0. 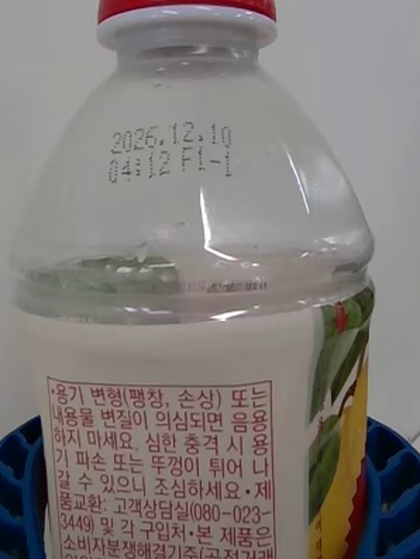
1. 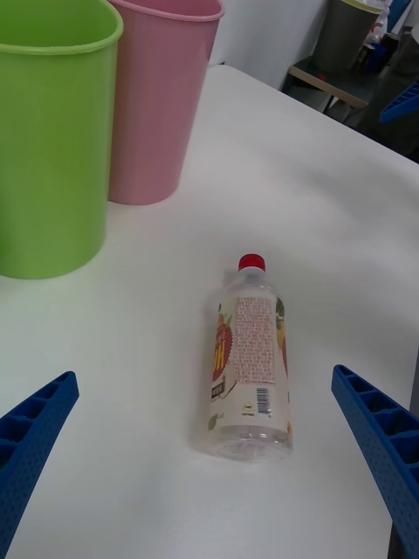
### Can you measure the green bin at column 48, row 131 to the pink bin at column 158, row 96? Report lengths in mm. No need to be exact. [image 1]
150

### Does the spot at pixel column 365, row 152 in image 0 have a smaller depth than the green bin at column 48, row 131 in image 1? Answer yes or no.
no

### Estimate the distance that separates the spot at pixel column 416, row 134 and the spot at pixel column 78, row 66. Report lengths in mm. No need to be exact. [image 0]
300

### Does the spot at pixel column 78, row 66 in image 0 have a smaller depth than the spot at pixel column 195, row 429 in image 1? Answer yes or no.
yes

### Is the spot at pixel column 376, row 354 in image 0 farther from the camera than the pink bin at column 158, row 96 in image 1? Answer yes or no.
yes

